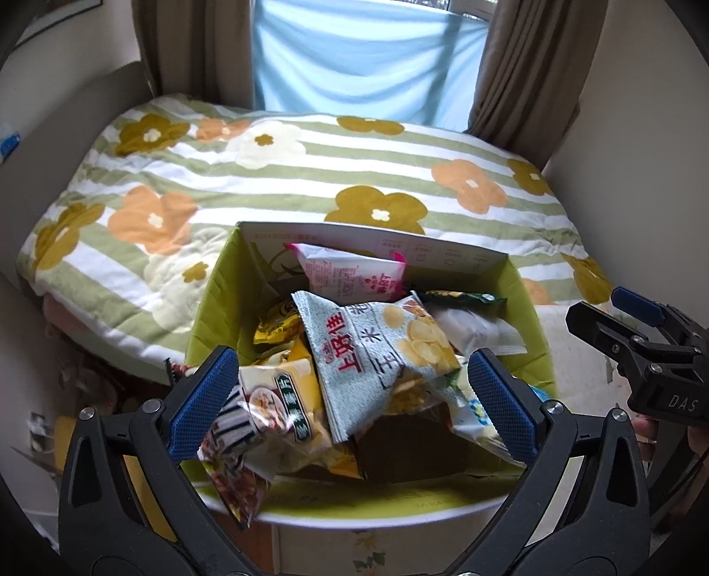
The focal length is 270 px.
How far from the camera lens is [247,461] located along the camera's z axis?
123mm

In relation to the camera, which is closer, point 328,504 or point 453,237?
point 328,504

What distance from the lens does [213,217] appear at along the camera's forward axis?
631 mm

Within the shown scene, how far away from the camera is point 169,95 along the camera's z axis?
2.674 ft

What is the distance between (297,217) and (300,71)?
0.913 meters

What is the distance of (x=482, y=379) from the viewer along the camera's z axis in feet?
0.322

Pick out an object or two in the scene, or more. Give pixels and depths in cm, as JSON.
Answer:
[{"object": "pink packet", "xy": [354, 275], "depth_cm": 25.4}, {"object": "yellow striped packet", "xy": [270, 417], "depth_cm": 12.6}, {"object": "pale blue chip bag", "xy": [372, 359], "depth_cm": 16.3}, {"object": "green cardboard box", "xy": [208, 306], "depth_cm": 20.3}]

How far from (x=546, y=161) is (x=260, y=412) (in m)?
1.594

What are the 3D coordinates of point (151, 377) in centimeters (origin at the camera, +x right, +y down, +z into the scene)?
(-47.3, 24.1, 47.2)

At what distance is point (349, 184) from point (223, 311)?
62.6 cm

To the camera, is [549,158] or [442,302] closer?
[442,302]

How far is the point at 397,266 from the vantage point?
0.827 ft

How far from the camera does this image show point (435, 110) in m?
1.201

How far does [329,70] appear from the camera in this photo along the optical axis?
1.033m

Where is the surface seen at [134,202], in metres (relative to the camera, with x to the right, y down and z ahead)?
(-0.593, -0.194, 0.539)

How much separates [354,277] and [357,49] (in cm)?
126.0

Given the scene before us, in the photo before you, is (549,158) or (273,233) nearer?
(273,233)

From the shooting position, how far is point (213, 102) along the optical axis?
3.413 ft
